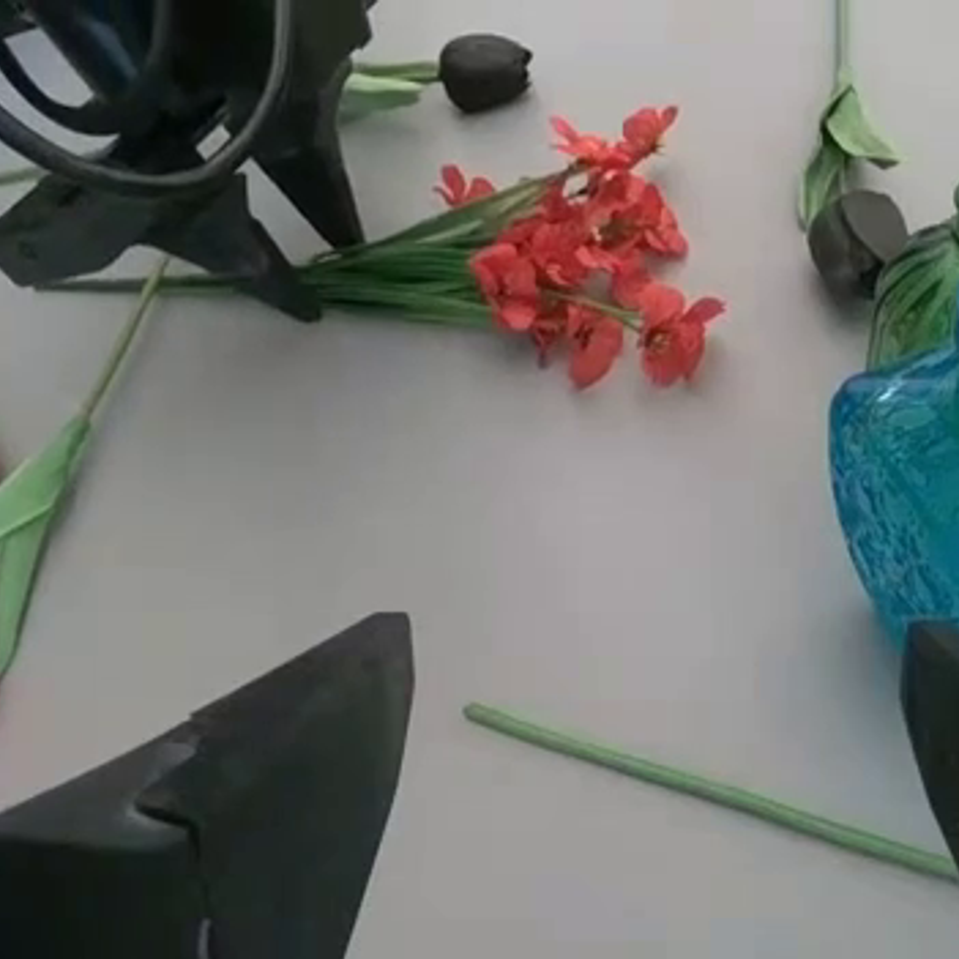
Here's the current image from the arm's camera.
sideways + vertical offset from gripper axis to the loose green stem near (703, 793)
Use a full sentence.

To aim the arm at the loose green stem near (703, 793), jog it 23 mm right and 108 mm down.

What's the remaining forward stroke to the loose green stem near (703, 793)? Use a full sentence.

Looking down the gripper's axis, the fingertips are behind the loose green stem near (703, 793) by 105 mm.

